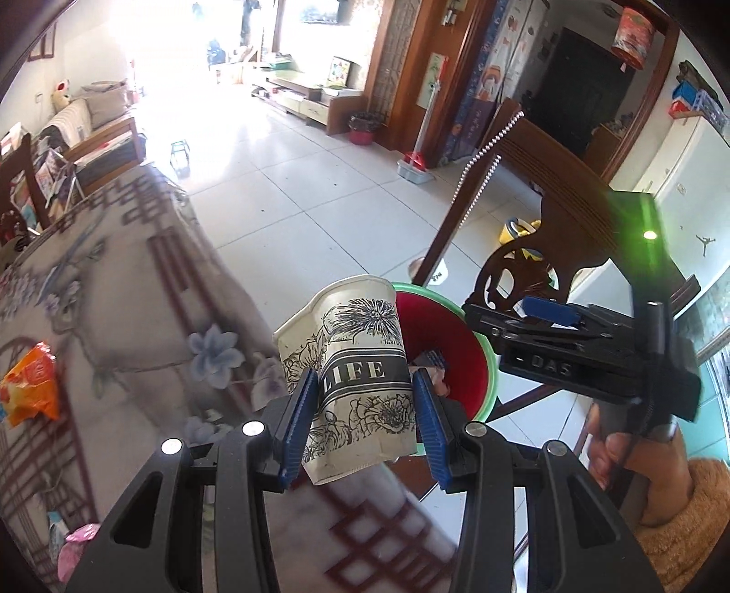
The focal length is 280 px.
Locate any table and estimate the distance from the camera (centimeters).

136,292, 24.7 cm

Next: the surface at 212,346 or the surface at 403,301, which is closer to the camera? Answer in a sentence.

Between the surface at 212,346 and the surface at 403,301, the one that comes first in depth is the surface at 212,346.

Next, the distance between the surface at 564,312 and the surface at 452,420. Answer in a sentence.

A straight line from the surface at 564,312 to the surface at 452,420 would be 17.6 cm long.

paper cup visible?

Yes

